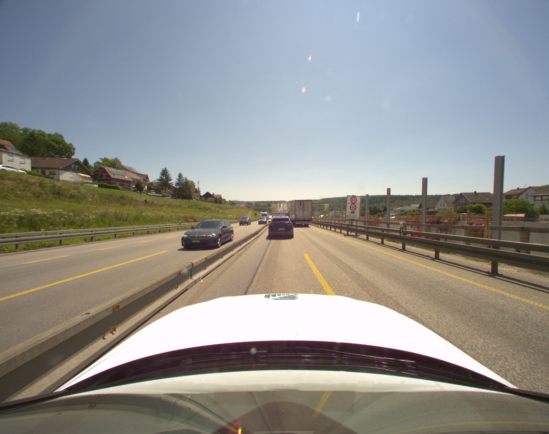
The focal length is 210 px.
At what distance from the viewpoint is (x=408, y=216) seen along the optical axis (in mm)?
46890

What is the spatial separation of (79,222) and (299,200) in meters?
24.0

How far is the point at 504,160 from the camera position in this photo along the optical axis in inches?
378

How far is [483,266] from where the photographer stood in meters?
6.17

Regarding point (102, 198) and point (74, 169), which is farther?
point (74, 169)

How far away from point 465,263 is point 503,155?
7022mm

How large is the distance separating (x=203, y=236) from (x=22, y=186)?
3939cm

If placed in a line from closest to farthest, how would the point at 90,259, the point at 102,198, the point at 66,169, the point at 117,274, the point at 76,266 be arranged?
the point at 117,274 < the point at 76,266 < the point at 90,259 < the point at 102,198 < the point at 66,169

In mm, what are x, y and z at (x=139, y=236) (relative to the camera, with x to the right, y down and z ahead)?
(-12258, 1779, 18072)

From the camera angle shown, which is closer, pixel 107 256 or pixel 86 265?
pixel 86 265

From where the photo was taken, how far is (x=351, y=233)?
18153 millimetres

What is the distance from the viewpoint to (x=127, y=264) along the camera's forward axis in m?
6.96

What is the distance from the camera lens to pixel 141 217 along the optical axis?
27013 mm

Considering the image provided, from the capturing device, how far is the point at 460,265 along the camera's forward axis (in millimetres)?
6266

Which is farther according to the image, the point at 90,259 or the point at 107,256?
the point at 107,256

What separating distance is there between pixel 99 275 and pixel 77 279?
41cm

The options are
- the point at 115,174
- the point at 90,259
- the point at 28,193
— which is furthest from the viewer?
the point at 115,174

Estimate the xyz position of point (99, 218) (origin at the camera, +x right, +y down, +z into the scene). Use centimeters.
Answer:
(-1747, 25, 2009)

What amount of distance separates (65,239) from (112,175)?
273 feet

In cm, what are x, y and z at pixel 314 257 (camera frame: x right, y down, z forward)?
(135, 154, 764)

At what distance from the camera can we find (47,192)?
32325 mm

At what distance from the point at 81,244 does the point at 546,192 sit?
4694 inches

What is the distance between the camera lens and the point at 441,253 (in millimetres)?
8371
